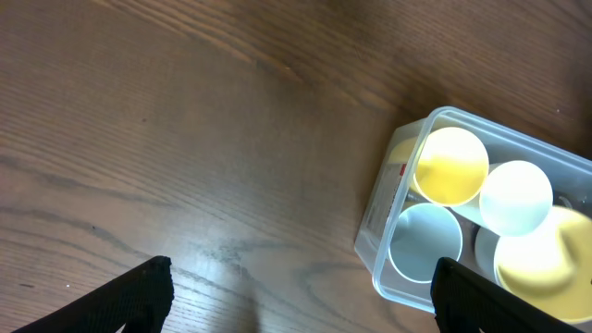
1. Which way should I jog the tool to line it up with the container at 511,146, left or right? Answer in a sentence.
In the photo, the container at 511,146 is found to the right of the gripper.
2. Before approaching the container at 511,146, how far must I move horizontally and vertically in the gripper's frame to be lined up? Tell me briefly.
Shift 0.213 metres right and 0.041 metres down.
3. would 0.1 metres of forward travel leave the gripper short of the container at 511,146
yes
